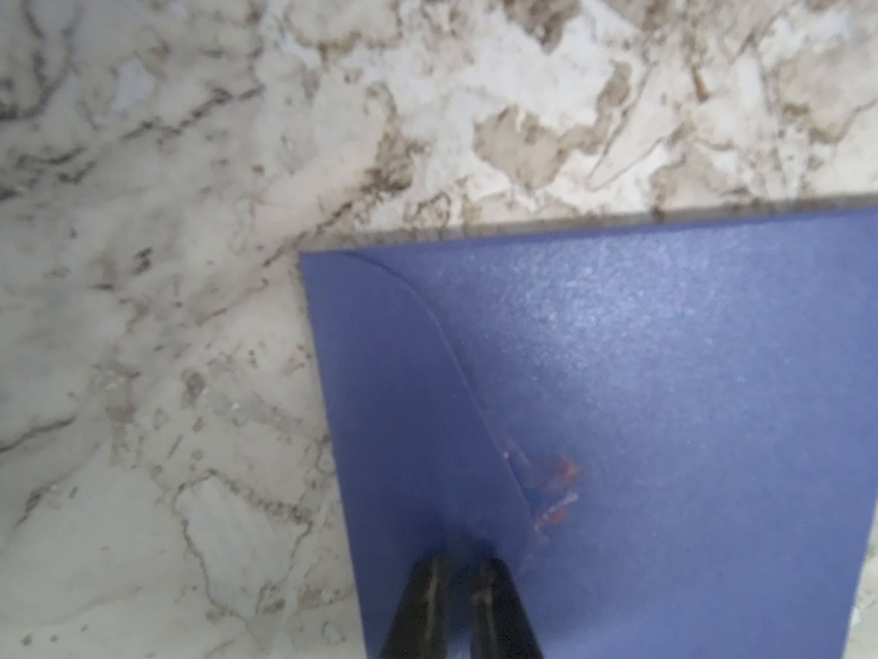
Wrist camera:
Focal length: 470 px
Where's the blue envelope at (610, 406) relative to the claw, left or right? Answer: Going by the photo, right.
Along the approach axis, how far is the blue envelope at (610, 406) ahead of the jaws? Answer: Close to 0.3in.
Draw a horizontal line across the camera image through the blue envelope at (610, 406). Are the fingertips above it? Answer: No.
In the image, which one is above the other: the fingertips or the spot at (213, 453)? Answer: In the image, the spot at (213, 453) is above the fingertips.
